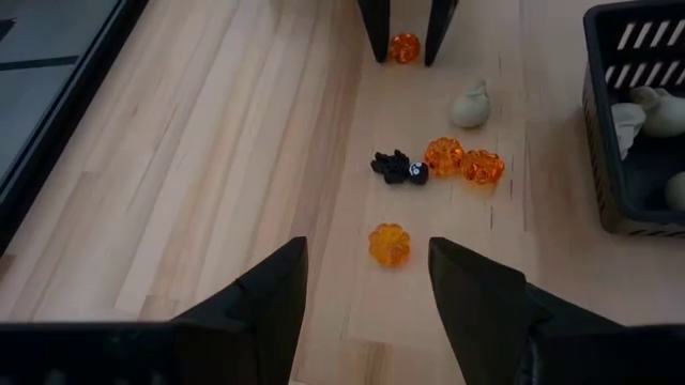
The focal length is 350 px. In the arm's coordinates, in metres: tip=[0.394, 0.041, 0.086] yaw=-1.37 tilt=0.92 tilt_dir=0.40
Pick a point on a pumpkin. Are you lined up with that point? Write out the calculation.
Pumpkin: at (404, 47)
Spot straight below the gripper: (407, 314)
Offset right in the picture ≈ 0.018 m
Offset up in the picture ≈ 0.185 m
Picture right, in the arm's axes = (cos(yaw), sin(yaw)) = (cos(-1.37), sin(-1.37)) = (0.199, -0.980)
Picture up, in the arm's axes = (-sin(yaw), cos(yaw)) = (0.980, 0.199)
Move = offset right · picture right + offset up · picture up = 0.018 · (0.199, -0.980) + 0.185 · (0.980, 0.199) = (0.185, 0.019) m
New position = tip + move = (0.394, 0.041) + (0.185, 0.019) = (0.579, 0.060) m
Length of the move = √(0.185² + 0.019²) = 0.186 m
Lined up (within 0.02 m)? 0.186 ≥ 0.02, so no
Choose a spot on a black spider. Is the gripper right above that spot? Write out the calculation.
Black spider: at (399, 167)
Spot straight below the gripper: (407, 314)
Offset right in the picture ≈ 0.006 m, ignoring height (the point only appears left of the landing spot because of the viewpoint)
Offset up in the picture ≈ 0.083 m
Picture right, in the arm's axes = (cos(yaw), sin(yaw)) = (cos(-1.37), sin(-1.37)) = (0.199, -0.980)
Picture up, in the arm's axes = (-sin(yaw), cos(yaw)) = (0.980, 0.199)
Move = offset right · picture right + offset up · picture up = 0.006 · (0.199, -0.980) + 0.083 · (0.980, 0.199) = (0.083, 0.011) m
New position = tip + move = (0.394, 0.041) + (0.083, 0.011) = (0.477, 0.052) m
Length of the move = √(0.083² + 0.011²) = 0.084 m
Lined up (within 0.02 m)? 0.084 ≥ 0.02, so no
